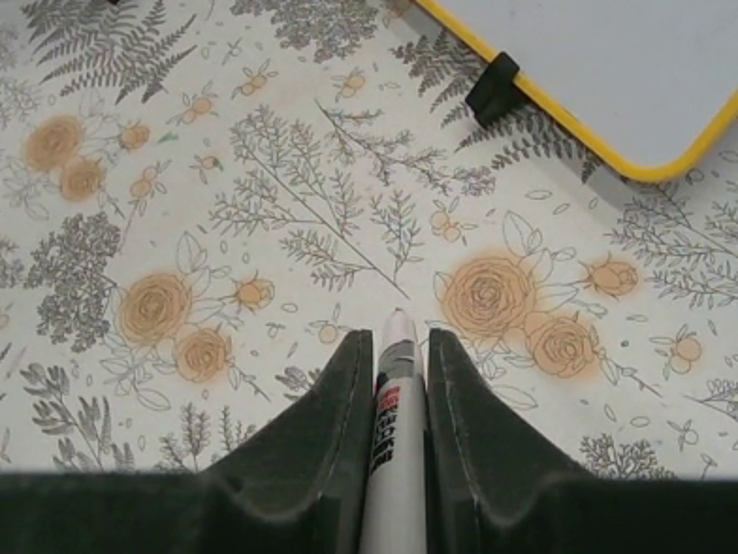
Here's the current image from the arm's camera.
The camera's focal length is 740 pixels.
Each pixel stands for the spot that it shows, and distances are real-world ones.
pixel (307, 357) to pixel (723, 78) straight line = 21.7 centimetres
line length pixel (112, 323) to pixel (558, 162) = 24.1 centimetres
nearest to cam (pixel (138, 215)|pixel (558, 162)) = Pixel (558, 162)
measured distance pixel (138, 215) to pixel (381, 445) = 33.6 centimetres
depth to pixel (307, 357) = 35.1 centimetres
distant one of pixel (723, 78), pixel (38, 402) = Pixel (38, 402)
